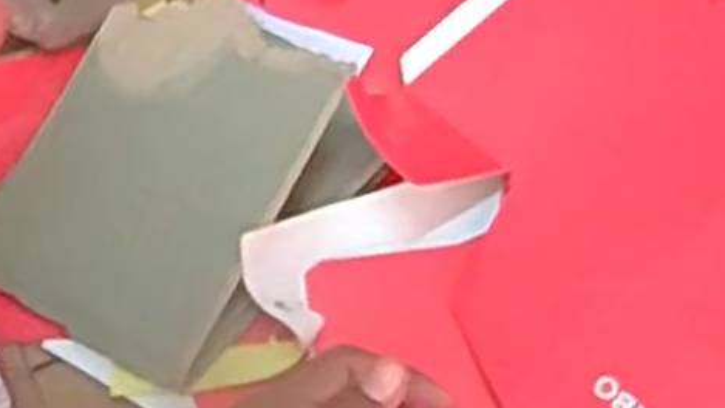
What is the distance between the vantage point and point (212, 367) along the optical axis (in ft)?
1.799

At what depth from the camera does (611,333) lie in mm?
543

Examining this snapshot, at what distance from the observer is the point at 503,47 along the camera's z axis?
634 millimetres

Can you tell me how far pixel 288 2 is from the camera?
0.690 m

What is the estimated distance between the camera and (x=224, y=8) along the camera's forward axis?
613 millimetres

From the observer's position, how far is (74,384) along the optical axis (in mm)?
554

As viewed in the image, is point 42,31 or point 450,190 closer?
point 450,190

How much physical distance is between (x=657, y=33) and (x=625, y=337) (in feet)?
0.548

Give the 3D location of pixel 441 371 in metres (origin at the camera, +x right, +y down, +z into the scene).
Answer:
(0.035, 0.075, 0.544)

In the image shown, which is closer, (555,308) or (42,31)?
(555,308)

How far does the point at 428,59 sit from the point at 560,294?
151 mm

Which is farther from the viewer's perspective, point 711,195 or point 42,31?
point 42,31

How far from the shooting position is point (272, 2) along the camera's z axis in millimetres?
694

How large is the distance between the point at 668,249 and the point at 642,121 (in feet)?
0.239

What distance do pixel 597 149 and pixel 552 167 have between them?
24 millimetres

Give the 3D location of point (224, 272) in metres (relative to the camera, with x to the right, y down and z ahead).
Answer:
(-0.063, 0.032, 0.559)

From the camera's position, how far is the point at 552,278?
1.847ft

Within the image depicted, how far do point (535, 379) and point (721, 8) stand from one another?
0.715 ft

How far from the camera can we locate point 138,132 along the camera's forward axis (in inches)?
23.35

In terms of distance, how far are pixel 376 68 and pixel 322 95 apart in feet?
0.233

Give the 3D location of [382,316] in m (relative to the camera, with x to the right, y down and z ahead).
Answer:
(0.009, 0.052, 0.560)
